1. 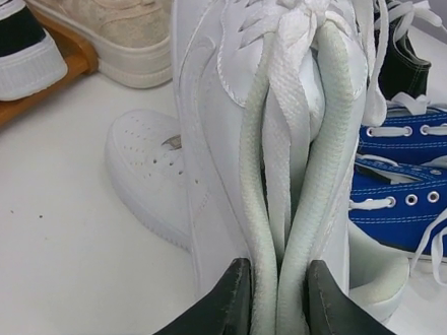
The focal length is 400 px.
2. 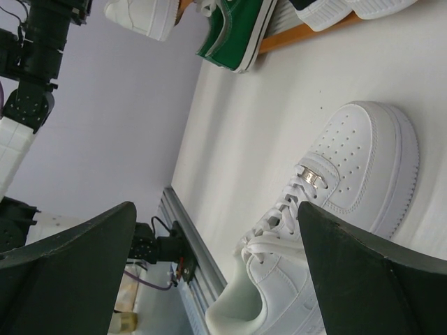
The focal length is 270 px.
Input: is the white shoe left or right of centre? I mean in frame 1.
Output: left
